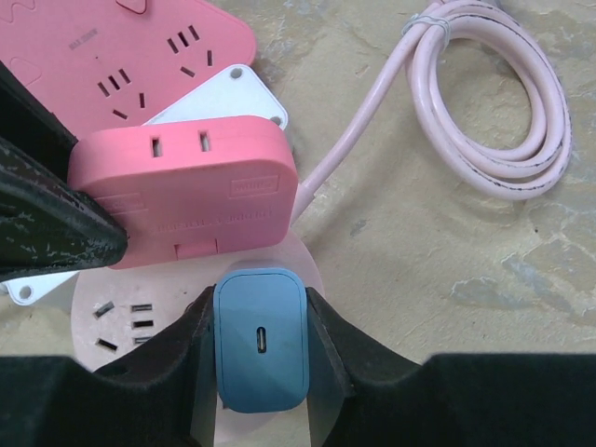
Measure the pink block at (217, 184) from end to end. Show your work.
Physical span ≈ 5.5 cm
Endpoints: (97, 201), (296, 173)
Apparent span = √((296 - 97)² + (201 - 173)²) = 201 px
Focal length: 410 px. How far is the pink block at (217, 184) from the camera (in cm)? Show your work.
Distance = focal length · physical span / apparent span = 410 · 5.5 / 201 = 11.2 cm
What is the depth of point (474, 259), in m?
0.188
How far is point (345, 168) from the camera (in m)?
0.213
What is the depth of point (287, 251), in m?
0.162
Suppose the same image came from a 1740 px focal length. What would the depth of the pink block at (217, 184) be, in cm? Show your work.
Distance = focal length · physical span / apparent span = 1740 · 5.5 / 201 = 47.6 cm
